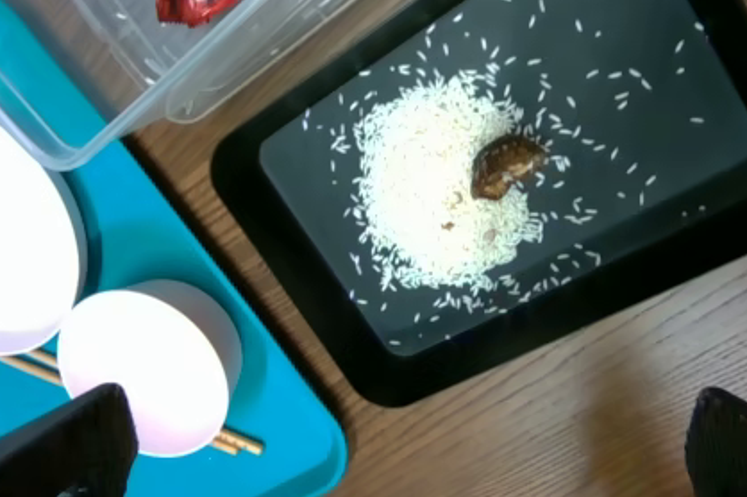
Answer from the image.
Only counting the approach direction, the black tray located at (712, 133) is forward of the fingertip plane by 22 centimeters.
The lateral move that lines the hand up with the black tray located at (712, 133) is 16 centimeters right.
